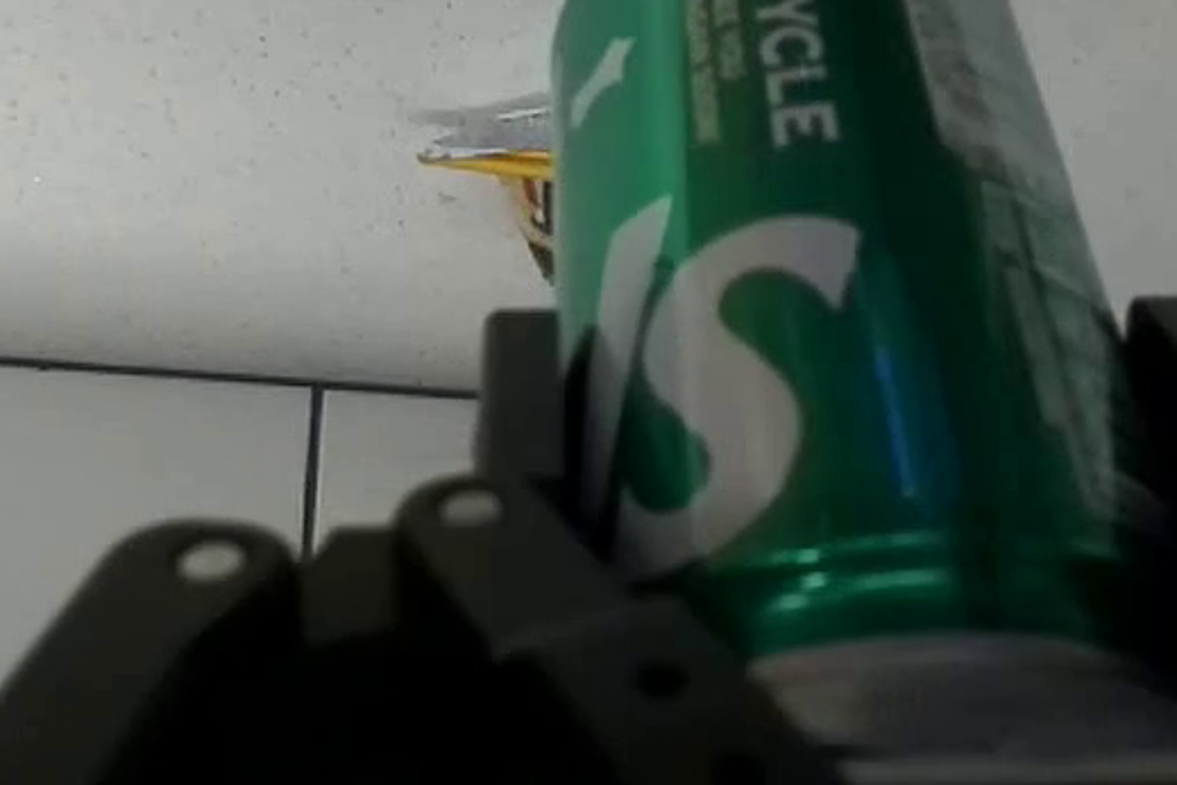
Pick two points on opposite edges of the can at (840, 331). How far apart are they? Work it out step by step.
Actual span ≈ 5.0 cm
Opposite edges: (570, 385), (1100, 281)
Apparent span = sqrt((1100 - 570)^2 + (385 - 281)^2) = 540 px
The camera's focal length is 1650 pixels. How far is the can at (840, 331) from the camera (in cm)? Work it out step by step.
Depth = focal length * actual span / apparent span = 1650 * 5.0 / 540 = 15.3 cm
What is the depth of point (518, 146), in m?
0.636
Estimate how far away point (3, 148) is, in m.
0.647
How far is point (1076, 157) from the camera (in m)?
0.679
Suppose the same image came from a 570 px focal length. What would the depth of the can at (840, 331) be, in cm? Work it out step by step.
Depth = focal length * actual span / apparent span = 570 * 5.0 / 540 = 5.3 cm
